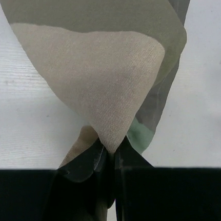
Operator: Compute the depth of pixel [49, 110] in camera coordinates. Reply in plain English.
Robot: Measured from the camera, pixel [49, 110] is 31.0 centimetres away.
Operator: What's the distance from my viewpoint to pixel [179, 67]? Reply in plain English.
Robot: From where the picture was taken, pixel [179, 67] is about 35.0 centimetres away.
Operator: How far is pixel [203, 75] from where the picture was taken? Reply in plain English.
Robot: From the viewpoint of this photo, pixel [203, 75] is 36.2 centimetres away.
